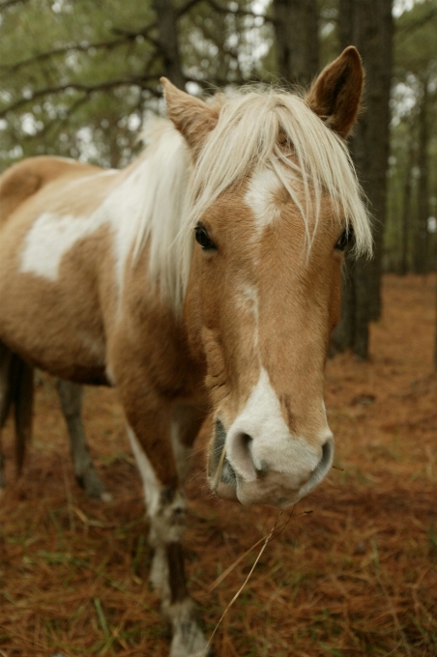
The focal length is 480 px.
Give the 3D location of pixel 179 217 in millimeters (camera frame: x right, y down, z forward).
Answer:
(-162, -459, 1974)

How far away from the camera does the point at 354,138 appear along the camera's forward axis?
530cm

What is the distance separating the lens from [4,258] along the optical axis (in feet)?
9.66

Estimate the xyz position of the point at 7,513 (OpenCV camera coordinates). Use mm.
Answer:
(-1404, 1231, 3166)

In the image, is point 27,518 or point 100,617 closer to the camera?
point 100,617

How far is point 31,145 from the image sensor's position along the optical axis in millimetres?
5859

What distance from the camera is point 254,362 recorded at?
48.6 inches

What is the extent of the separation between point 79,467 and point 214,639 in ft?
5.69

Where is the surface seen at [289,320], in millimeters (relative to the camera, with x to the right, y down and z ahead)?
(188, -22, 1260)

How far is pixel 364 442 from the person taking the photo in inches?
158

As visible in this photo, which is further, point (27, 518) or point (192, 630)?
point (27, 518)

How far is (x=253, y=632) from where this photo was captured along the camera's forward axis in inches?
81.8

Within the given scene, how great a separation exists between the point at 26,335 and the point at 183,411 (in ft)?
3.57

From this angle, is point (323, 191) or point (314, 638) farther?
point (314, 638)

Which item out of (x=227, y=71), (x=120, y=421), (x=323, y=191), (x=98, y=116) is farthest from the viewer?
(x=227, y=71)

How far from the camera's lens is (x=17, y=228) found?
3014 mm

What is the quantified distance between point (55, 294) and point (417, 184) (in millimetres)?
28595

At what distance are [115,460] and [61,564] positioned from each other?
1360 mm

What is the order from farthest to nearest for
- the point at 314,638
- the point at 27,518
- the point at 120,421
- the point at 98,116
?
1. the point at 98,116
2. the point at 120,421
3. the point at 27,518
4. the point at 314,638

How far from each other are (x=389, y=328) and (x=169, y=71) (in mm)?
5821

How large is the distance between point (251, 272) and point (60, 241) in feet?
5.67

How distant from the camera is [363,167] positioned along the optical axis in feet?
18.3

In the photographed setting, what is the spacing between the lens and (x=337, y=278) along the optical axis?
157 centimetres
